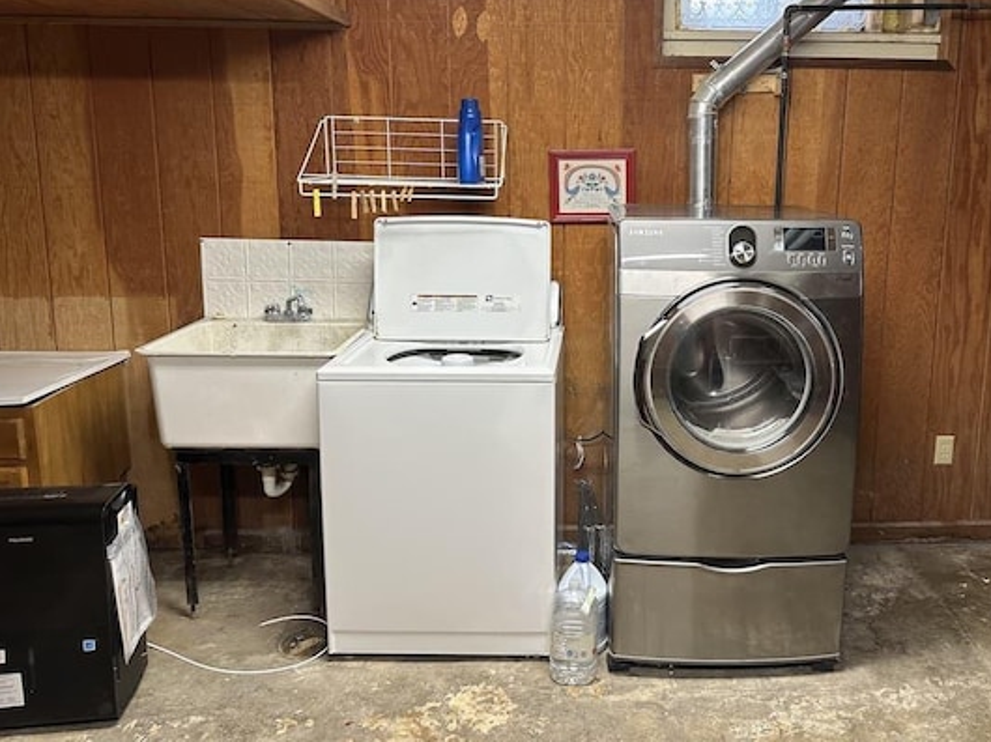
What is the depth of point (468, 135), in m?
2.55
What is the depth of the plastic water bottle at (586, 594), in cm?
232.8
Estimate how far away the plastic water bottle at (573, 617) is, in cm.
225.5
